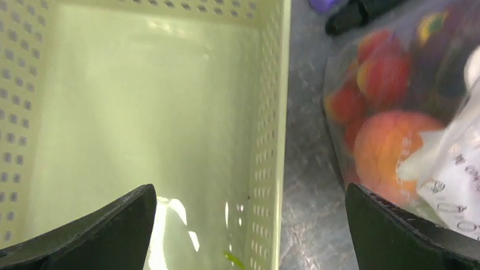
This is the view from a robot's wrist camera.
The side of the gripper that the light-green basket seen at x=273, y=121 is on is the right.
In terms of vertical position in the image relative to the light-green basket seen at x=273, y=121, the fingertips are further down.
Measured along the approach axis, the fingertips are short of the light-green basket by 0.09 meters.
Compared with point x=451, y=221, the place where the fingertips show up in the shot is higher.
